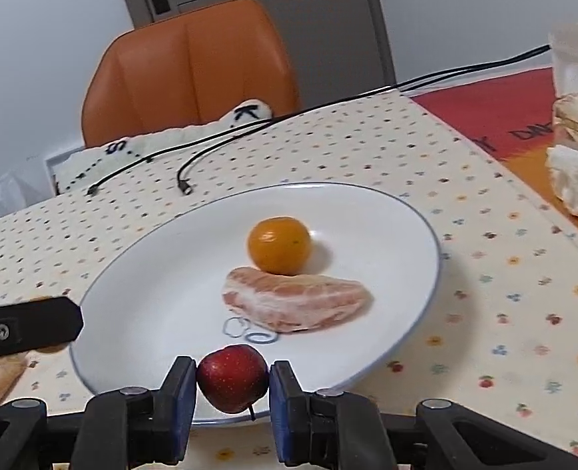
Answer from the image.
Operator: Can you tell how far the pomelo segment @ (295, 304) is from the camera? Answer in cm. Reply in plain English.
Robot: It's about 25.8 cm away.
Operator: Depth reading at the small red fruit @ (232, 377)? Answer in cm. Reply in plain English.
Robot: It's 12.4 cm away.
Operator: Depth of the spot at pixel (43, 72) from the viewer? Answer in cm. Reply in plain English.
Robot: Somewhere near 159.7 cm.
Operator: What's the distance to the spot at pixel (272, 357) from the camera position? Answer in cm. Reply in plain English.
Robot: Maybe 25.4 cm.
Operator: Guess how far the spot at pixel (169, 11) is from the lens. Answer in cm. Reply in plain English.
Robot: 159.8 cm, roughly.
